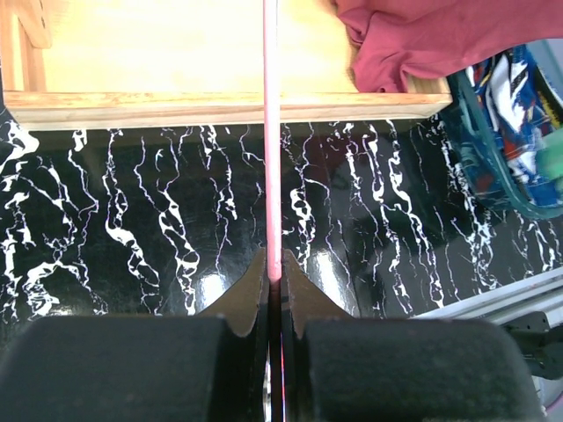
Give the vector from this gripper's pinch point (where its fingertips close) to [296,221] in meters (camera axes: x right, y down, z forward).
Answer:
(0.019, -0.009, 0.295)

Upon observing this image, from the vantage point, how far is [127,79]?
1.316 ft

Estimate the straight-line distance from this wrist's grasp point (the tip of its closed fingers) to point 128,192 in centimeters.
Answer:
28.9

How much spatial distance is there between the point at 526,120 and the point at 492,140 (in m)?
0.052

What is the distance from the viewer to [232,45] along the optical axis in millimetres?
463

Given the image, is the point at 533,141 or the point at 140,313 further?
the point at 533,141

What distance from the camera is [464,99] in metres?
0.510

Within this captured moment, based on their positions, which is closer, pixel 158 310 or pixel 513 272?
pixel 158 310

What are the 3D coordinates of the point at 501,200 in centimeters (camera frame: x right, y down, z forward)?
(33.9, -2.2, 52.5)

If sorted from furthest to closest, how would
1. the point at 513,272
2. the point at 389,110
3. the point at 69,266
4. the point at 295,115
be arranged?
the point at 513,272 → the point at 389,110 → the point at 295,115 → the point at 69,266

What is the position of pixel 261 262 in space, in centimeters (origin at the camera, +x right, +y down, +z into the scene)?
(-0.7, 1.7, 12.2)

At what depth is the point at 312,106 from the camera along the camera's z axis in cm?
44.2

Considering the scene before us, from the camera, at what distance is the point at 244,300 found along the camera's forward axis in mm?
88

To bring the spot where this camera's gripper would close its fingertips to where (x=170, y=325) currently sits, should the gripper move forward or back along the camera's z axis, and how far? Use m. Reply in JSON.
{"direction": "back", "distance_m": 0.116}

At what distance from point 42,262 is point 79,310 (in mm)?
60

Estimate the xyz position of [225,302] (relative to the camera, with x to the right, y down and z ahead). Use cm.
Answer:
(-1.4, 2.2, 8.6)

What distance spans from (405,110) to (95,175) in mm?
434

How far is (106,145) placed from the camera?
38.2 cm

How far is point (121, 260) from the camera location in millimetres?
362

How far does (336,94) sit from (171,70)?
21.1cm

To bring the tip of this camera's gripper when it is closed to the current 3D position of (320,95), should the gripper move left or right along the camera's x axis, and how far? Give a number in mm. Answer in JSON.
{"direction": "right", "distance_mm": 50}

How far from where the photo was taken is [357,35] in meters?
0.537

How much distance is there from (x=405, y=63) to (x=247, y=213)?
1.087 feet

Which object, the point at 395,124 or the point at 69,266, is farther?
the point at 395,124

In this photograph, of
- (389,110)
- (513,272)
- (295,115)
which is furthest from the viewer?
(513,272)

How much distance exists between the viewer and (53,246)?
0.342m

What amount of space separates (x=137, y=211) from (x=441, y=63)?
18.03 inches
